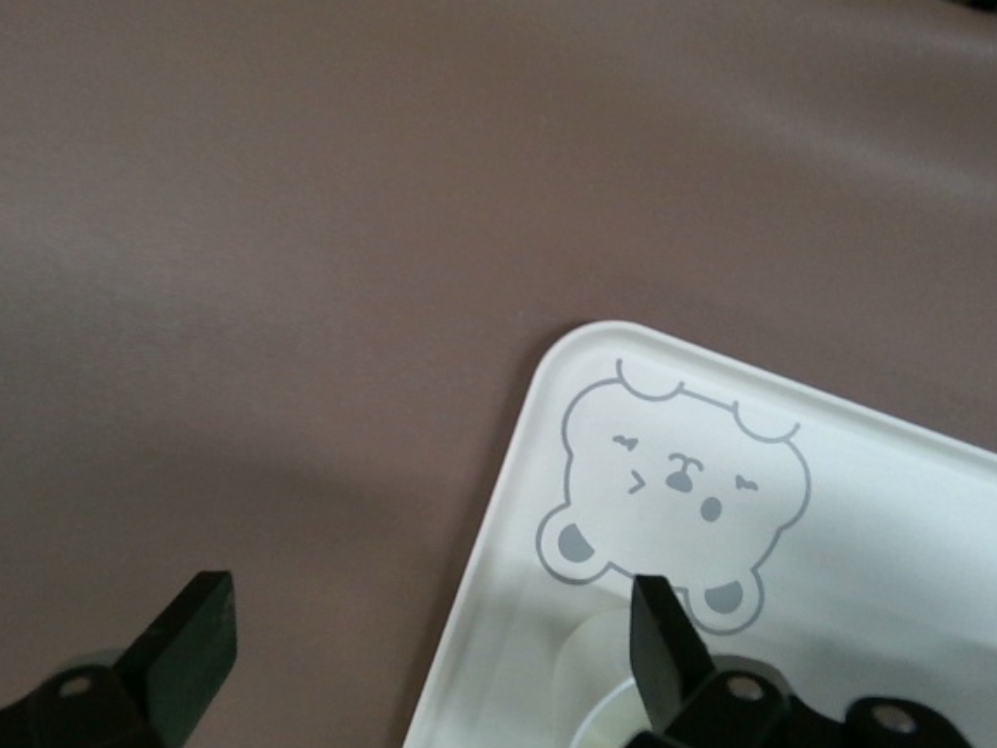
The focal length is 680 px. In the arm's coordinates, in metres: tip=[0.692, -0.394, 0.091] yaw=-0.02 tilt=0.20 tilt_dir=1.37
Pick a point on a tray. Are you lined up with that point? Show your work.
Tray: pixel (839, 541)
Going straight down, the gripper lands at: (441, 542)
Error right in the picture ≈ 0.158 m
Error up in the picture ≈ -0.004 m
Picture right, in the arm's axes = (cos(yaw), sin(yaw)) = (cos(-0.02), sin(-0.02)) = (1.000, -0.020)
Picture up, in the arm's axes = (-sin(yaw), cos(yaw)) = (0.020, 1.000)
Move = error right · picture right + error up · picture up = 0.158 · (1.000, -0.020) + (-0.004) · (0.020, 1.000) = (0.158, -0.007) m
Goal = tip + move = (0.692, -0.394) + (0.158, -0.007) = (0.850, -0.401) m
Distance to move = √(0.158² + (-0.007)²) = 0.158 m
Lined up (within 0.02 m)? 0.158 ≥ 0.02, so no
